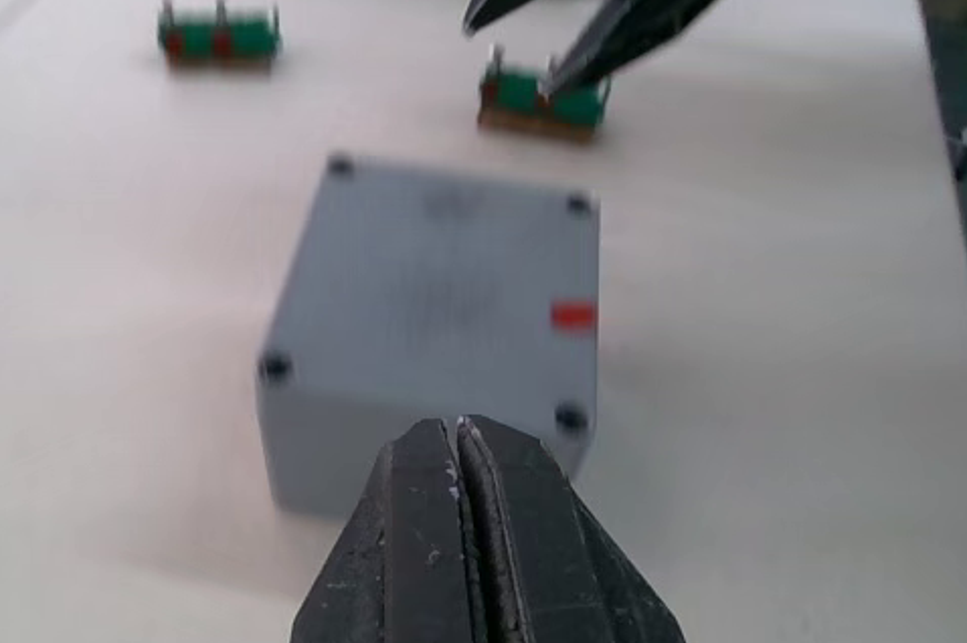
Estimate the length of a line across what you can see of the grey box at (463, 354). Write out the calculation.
Actual size ≈ 7.1 cm
Edges: (271, 326), (593, 373)
Size in the image = √((593 - 271)² + (373 - 326)²) = 325 px
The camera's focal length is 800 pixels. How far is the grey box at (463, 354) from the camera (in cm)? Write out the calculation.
Distance from the camera = focal length × actual size / size in the image = 800 × 7.1 / 325 = 17.5 cm
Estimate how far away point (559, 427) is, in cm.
16.4
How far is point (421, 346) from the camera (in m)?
0.174
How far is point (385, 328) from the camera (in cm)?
17.7
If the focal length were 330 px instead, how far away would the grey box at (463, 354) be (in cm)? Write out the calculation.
Distance from the camera = focal length × actual size / size in the image = 330 × 7.1 / 325 = 7.2 cm
